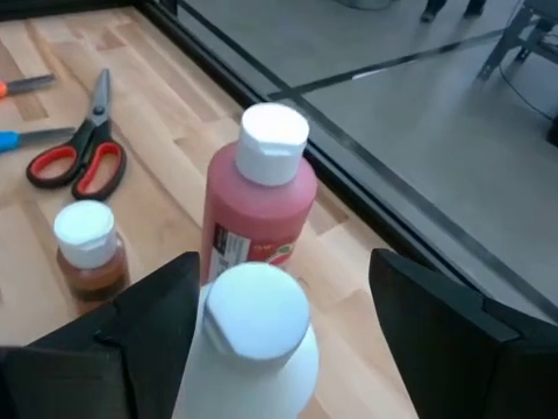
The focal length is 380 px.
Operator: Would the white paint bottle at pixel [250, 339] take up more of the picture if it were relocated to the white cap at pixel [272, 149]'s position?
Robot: No
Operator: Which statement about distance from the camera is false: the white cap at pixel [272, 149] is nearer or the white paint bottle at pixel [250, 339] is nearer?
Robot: The white cap is nearer
